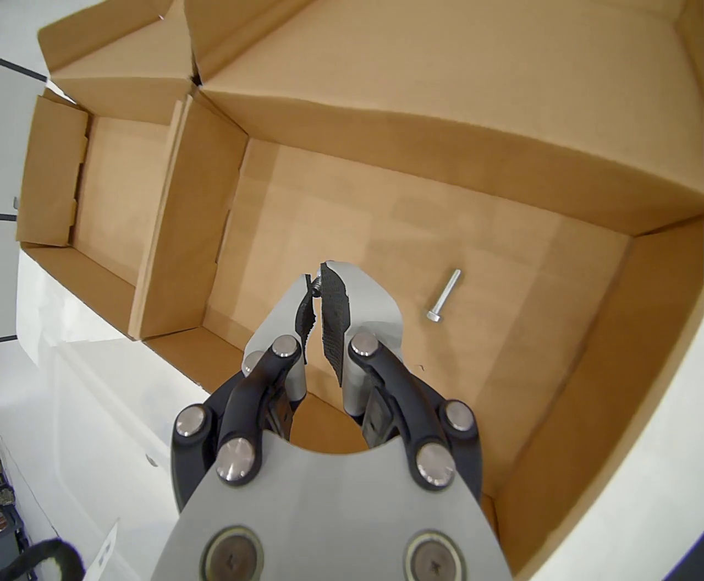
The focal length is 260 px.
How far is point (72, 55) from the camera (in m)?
0.322
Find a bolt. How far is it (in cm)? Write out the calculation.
Location: (443, 296)
Edge pixels: (431, 320), (457, 269)
Apparent span = √((457 − 431)² + (320 − 269)²) = 57 px
Real span ≈ 4.0 cm
Depth = focal length × real span / apparent span = 260 × 4.0 / 57 = 18.2 cm
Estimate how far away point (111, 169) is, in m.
0.346
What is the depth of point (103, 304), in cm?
27.9
